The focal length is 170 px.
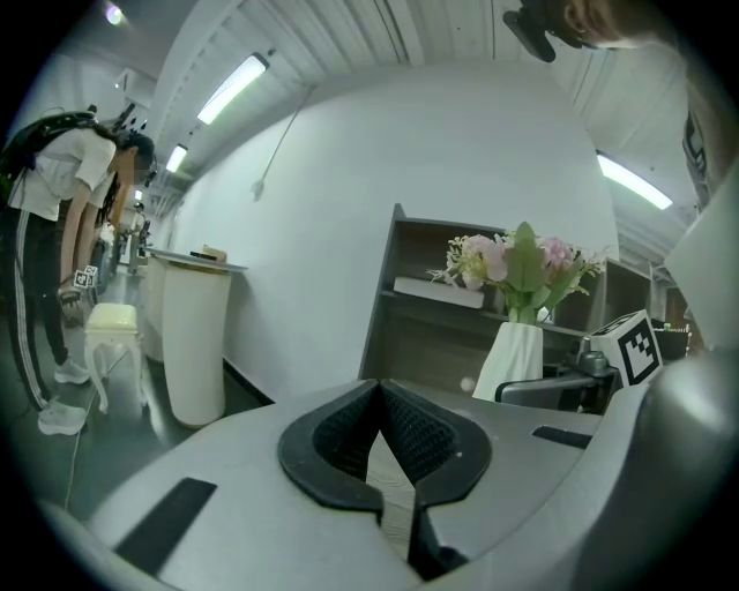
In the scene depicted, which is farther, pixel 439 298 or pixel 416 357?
pixel 416 357

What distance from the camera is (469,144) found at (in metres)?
0.529

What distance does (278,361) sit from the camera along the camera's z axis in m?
0.786

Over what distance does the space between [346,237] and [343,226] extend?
5.5 centimetres

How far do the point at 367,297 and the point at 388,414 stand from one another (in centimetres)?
54.9

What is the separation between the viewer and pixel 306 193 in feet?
2.658

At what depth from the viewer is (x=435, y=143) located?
581 millimetres

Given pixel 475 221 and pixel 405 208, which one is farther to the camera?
pixel 405 208

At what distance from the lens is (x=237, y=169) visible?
125.0 cm

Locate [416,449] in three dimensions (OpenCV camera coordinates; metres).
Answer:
(0.021, 0.072, 0.065)

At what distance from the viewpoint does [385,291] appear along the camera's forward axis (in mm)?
464

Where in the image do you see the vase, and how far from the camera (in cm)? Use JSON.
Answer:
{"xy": [510, 359], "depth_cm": 14.5}

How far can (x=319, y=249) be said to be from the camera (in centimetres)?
73.9

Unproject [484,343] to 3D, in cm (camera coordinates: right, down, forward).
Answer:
(34.2, 14.4, 46.8)

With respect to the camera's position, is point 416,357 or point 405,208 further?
point 405,208

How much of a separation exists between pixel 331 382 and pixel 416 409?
69.3cm

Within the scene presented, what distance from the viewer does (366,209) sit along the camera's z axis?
670 mm

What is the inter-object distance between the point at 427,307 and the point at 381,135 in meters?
0.851
